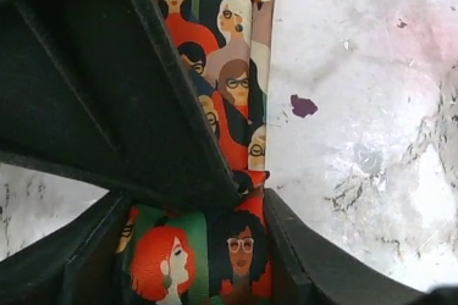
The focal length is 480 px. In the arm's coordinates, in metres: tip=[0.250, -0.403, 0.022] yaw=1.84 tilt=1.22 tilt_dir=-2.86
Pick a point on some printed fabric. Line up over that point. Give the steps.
Printed fabric: at (194, 270)
Where the gripper would land: (195, 201)
Gap right in the picture ≈ 0.001 m
Gap up in the picture ≈ -0.023 m
Picture right, in the arm's axes = (cos(yaw), sin(yaw)) = (cos(1.84), sin(1.84)) = (-0.266, 0.964)
Picture up, in the arm's axes = (-sin(yaw), cos(yaw)) = (-0.964, -0.266)
Move = gap right × picture right + gap up × picture up = 0.001 × (-0.266, 0.964) + (-0.023) × (-0.964, -0.266) = (0.022, 0.007) m
Target = tip + move = (0.250, -0.403) + (0.022, 0.007) = (0.272, -0.396) m
Length of the move = √(0.022² + 0.007²) = 0.023 m
Already lined up (within 0.02 m)? 0.023 ≥ 0.02, so no
